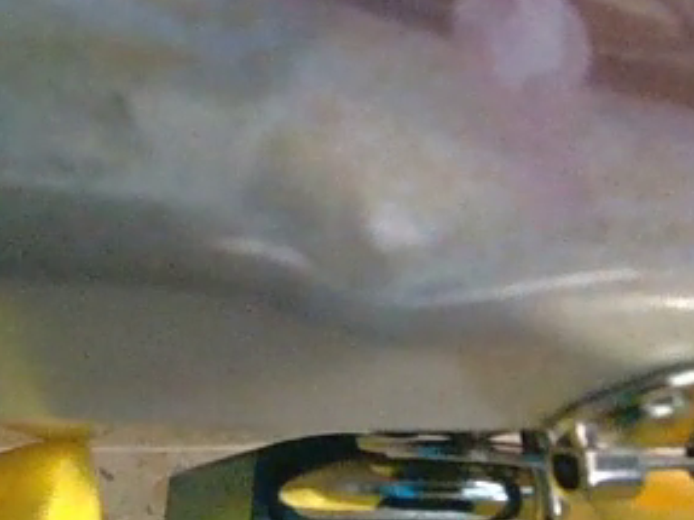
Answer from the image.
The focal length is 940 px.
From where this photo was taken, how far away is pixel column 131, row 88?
about 1.9 inches

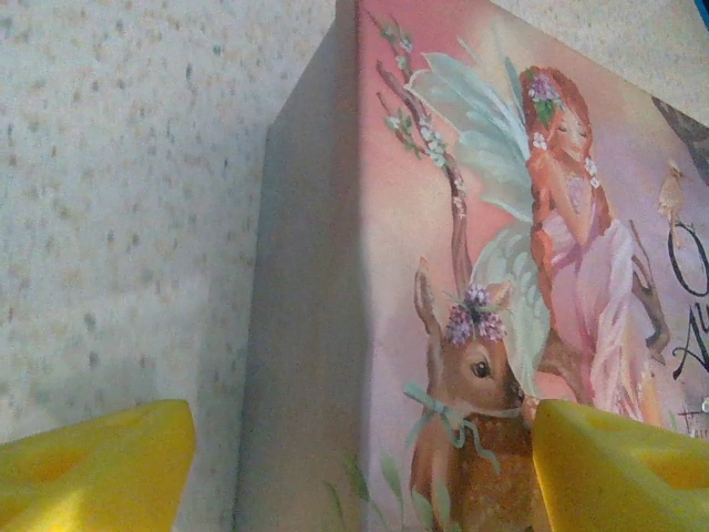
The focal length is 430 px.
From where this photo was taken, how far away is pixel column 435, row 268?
about 3.6 inches

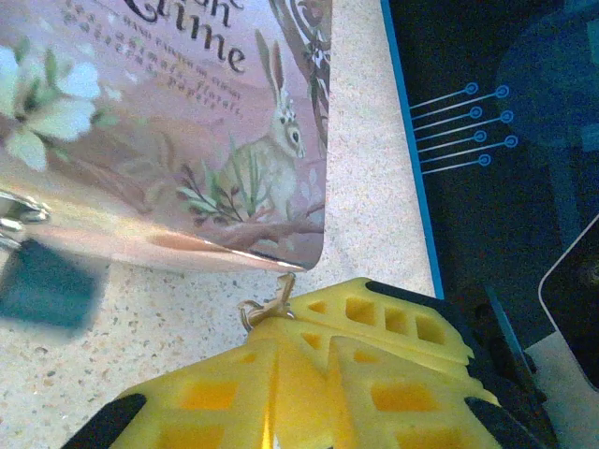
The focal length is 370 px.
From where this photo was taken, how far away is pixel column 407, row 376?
about 2.8 inches

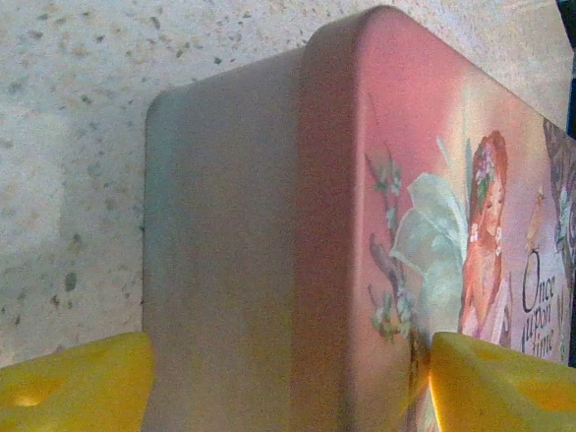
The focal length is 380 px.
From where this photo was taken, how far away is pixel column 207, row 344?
about 3.9 inches

